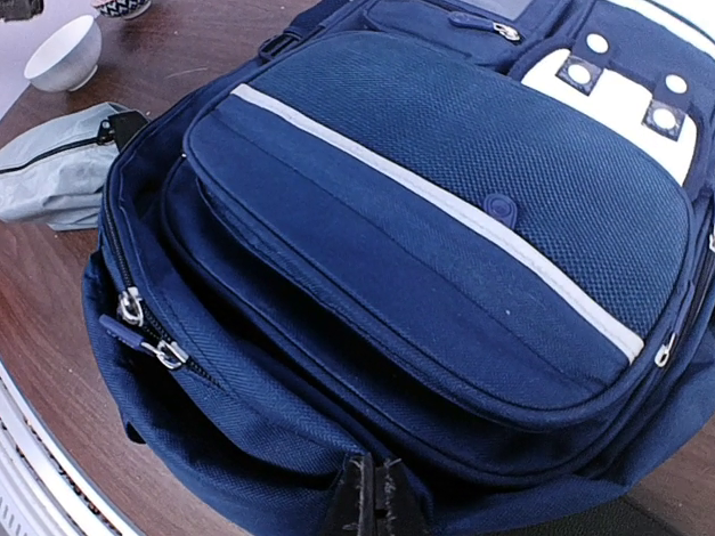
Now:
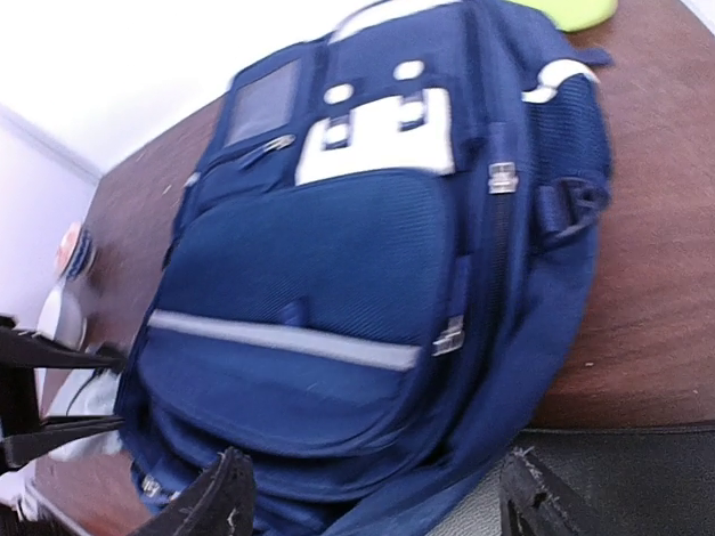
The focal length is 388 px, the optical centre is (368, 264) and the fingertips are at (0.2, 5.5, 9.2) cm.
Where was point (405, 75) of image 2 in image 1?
[670, 86]
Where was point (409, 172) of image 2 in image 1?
[657, 167]
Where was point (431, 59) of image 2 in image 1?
[693, 91]
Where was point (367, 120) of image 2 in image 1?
[613, 87]
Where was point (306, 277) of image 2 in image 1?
[522, 181]
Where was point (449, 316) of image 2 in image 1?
[673, 331]
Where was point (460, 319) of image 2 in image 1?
[673, 340]
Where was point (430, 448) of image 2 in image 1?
[589, 457]
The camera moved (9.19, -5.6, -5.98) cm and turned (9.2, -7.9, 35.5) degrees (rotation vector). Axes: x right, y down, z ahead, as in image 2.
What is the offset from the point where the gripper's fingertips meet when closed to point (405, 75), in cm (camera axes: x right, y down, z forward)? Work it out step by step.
In image 1: (670, 86)
Lens distortion: too large to triangulate
Estimated depth ≈ 23.6 cm
Right of the camera ≈ 2.5 cm
Down from the camera ≈ -12.6 cm
Offset = (right, down, depth) - fingertips = (2.5, -12.6, 23.6) - (0.2, 5.5, 9.2) = (2.3, -18.1, 14.4) cm
Would closing now pinch that exact spot? no
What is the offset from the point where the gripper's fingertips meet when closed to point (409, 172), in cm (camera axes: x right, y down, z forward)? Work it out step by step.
In image 1: (657, 167)
Lens distortion: too large to triangulate
Estimated depth ≈ 19.9 cm
Right of the camera = (x - centre x) × depth / focal length = (409 - 368) × 19.9 / 388 = 2.1 cm
Down from the camera = (y - centre y) × depth / focal length = (172 - 264) × 19.9 / 388 = -4.7 cm
Offset = (right, down, depth) - fingertips = (2.1, -4.7, 19.9) - (0.2, 5.5, 9.2) = (1.9, -10.2, 10.7) cm
Would closing now pinch that exact spot? no
